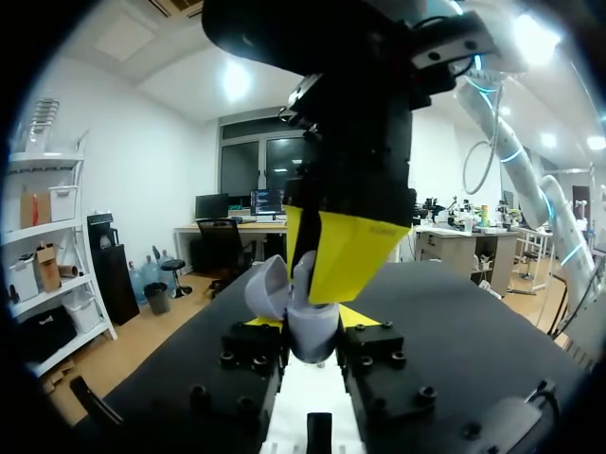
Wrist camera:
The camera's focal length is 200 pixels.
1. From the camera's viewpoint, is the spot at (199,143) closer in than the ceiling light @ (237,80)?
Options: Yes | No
No
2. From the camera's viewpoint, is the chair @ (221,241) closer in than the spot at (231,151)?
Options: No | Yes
Yes
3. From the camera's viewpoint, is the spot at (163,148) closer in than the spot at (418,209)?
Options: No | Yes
No
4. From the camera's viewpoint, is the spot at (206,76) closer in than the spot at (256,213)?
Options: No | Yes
Yes
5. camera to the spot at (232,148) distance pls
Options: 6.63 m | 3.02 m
3.02 m
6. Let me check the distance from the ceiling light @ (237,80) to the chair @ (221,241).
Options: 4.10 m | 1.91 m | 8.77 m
1.91 m
